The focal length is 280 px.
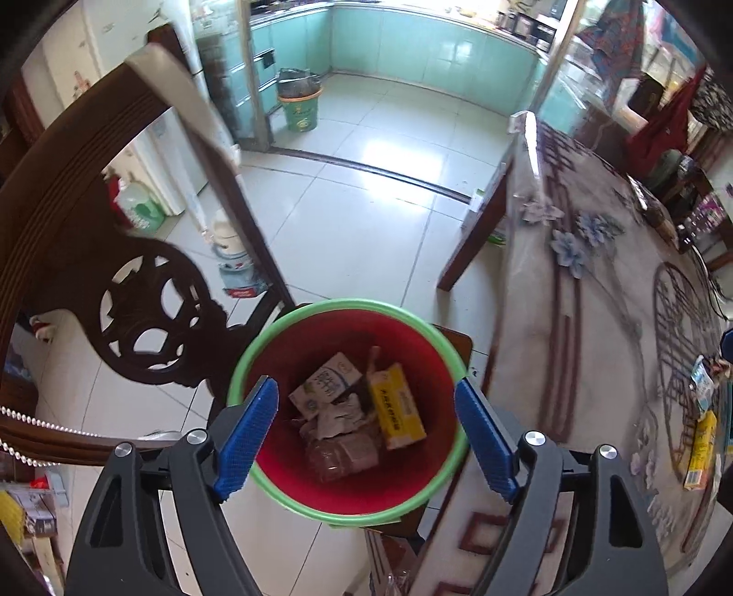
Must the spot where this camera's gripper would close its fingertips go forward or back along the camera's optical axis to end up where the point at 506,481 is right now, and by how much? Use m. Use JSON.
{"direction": "back", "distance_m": 0.070}

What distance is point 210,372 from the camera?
370 mm

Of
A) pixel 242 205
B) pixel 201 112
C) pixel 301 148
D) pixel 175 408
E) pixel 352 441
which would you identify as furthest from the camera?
pixel 301 148

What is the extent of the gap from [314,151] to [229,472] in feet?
5.307

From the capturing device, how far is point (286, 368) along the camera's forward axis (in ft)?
1.181

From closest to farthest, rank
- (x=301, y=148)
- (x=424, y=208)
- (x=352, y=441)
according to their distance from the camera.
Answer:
(x=352, y=441) < (x=424, y=208) < (x=301, y=148)

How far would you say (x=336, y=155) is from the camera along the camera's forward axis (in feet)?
4.488

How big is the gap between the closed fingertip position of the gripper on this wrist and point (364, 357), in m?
0.294

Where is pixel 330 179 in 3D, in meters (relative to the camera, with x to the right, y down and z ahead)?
(-0.181, -0.644, 1.288)

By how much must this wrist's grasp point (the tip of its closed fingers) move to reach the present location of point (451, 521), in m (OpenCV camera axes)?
(0.070, 0.140, 0.044)

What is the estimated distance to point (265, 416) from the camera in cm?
9.8

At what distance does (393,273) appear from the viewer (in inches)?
43.21

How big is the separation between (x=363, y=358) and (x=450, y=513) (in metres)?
0.270

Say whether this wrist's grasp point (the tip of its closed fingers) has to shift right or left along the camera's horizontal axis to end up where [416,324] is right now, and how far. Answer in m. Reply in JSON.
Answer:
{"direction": "right", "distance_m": 0.053}

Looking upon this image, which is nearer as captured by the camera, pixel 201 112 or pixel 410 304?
pixel 201 112

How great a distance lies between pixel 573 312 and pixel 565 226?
0.404 feet

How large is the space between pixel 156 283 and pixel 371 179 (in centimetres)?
124.4

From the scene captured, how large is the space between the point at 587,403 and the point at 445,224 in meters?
1.137

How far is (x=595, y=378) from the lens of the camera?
208mm

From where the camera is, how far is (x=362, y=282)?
1074 millimetres

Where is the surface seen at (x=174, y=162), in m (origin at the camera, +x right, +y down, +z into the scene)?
(-0.242, -0.182, 0.256)

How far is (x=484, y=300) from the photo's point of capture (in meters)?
1.084

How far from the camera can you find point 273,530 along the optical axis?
69.5cm

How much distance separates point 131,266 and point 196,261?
100.9 cm

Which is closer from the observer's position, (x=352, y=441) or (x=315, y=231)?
(x=352, y=441)

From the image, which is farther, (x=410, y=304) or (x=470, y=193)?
(x=470, y=193)

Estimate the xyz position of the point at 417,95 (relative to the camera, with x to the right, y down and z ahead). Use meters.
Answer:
(0.408, -1.732, 1.783)
